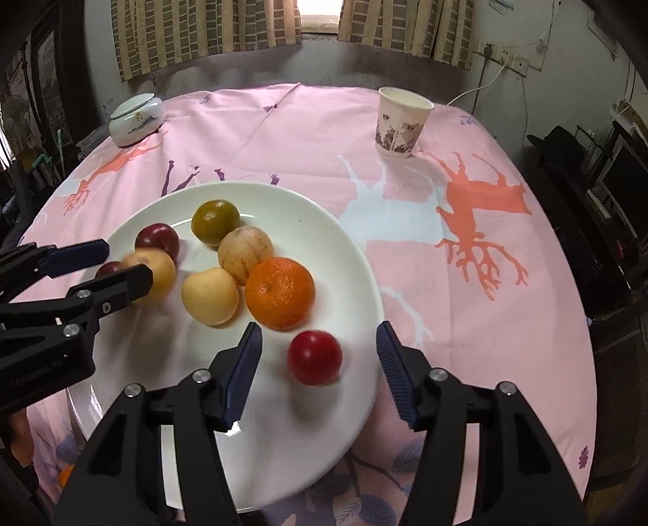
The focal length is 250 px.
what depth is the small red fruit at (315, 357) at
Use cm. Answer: The depth is 12.8 cm.
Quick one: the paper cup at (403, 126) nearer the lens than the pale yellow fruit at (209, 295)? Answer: No.
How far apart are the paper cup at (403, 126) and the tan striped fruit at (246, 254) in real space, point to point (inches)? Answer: 9.4 in or so.
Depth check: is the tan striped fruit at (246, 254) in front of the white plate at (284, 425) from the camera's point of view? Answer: No.
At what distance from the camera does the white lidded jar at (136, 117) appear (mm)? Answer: The camera is 324 mm from the white lidded jar at (136, 117).
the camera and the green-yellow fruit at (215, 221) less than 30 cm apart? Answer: Yes.
